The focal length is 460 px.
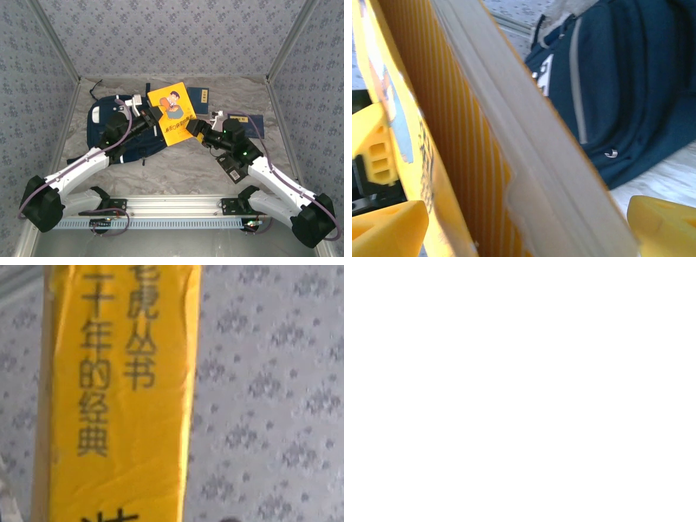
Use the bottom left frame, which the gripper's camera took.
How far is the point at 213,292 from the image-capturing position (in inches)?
31.33

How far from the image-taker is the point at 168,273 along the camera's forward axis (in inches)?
2.09

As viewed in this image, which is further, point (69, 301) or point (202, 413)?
point (202, 413)

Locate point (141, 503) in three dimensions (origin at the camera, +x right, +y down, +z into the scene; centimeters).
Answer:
(-0.4, 1.3, 5.5)

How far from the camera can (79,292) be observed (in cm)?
5.1

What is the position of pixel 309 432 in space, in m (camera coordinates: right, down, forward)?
(0.201, 0.060, 0.737)

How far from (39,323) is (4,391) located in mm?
142

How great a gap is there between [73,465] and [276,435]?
2.339 ft

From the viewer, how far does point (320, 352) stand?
2.469ft

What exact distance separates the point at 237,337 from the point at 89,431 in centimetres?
73.8

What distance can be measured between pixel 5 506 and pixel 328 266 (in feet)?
2.04

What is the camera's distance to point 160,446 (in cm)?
5.5

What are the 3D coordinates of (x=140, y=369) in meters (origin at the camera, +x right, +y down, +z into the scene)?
(-0.004, -0.003, 0.054)

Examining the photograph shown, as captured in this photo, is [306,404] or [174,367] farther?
[306,404]

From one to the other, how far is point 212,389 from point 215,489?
159 millimetres

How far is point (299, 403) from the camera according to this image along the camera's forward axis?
74.6cm

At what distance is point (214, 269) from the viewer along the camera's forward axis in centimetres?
80.2

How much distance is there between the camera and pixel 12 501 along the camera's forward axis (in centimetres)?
70.4

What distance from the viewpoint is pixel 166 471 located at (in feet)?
0.18

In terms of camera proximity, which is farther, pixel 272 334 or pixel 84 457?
pixel 272 334
